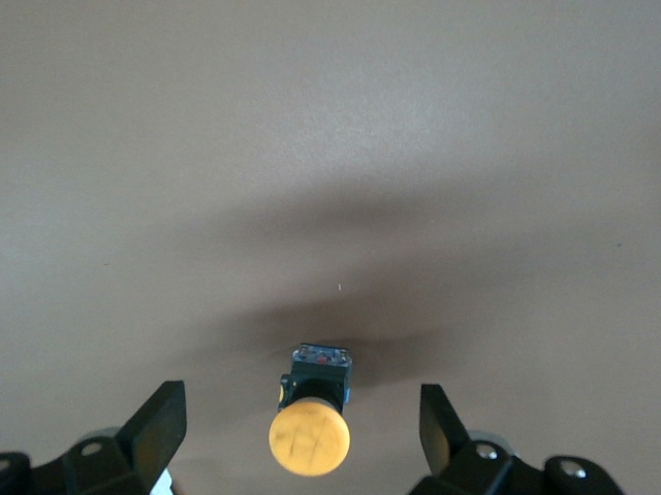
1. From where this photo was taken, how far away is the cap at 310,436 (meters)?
~0.188 m
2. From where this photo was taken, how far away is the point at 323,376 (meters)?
~0.226 m
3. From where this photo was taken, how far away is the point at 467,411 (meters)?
~0.265 m
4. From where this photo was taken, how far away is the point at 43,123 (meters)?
~0.248 m
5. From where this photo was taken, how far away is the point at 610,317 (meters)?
~0.248 m
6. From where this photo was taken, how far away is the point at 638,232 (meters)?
~0.238 m
